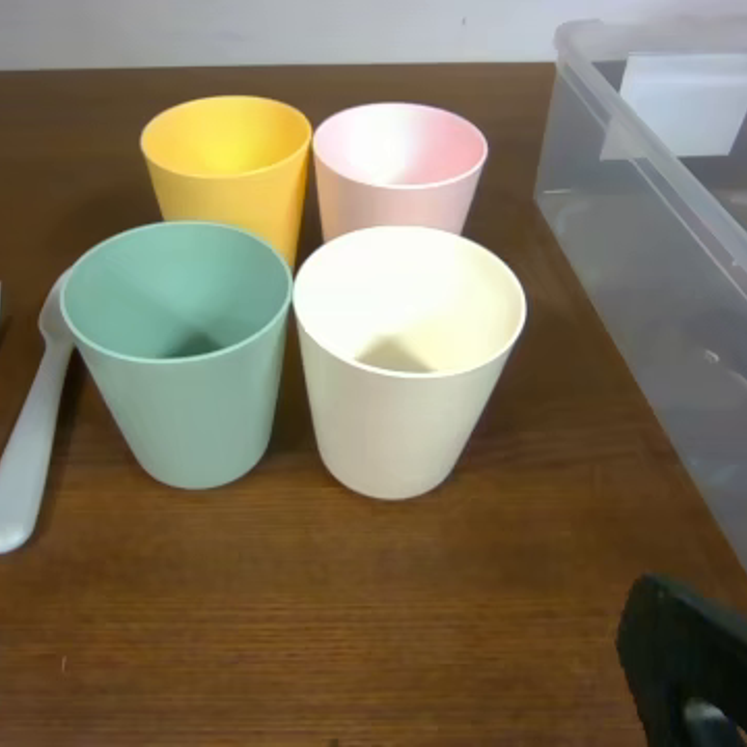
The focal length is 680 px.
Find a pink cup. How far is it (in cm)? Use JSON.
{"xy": [399, 152], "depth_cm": 33.1}
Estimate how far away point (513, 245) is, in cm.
38.7
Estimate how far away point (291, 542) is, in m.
0.255
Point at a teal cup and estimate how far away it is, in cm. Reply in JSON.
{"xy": [177, 289], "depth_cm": 27.0}
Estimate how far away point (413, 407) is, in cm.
21.2
